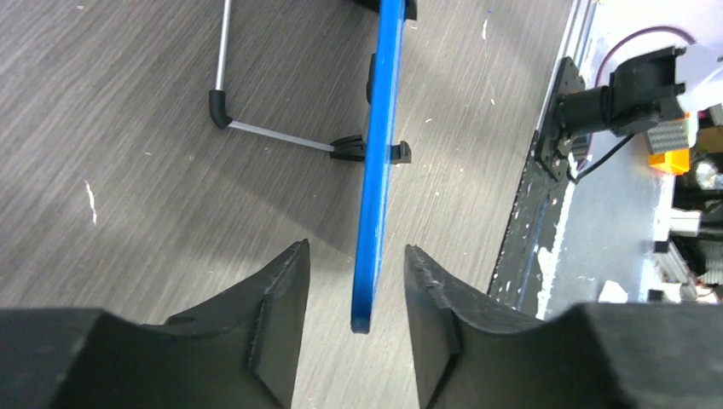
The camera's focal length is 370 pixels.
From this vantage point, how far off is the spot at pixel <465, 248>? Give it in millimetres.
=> 411 mm, roughly.
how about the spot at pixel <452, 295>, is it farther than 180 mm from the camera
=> No.
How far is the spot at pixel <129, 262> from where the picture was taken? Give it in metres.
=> The spot at pixel <129, 262> sits about 0.218 m away.
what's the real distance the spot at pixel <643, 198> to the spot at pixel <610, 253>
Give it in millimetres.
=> Close to 219 mm.
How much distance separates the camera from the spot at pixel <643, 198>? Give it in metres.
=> Maybe 0.769 m.
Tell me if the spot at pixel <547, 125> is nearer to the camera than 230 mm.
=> No.
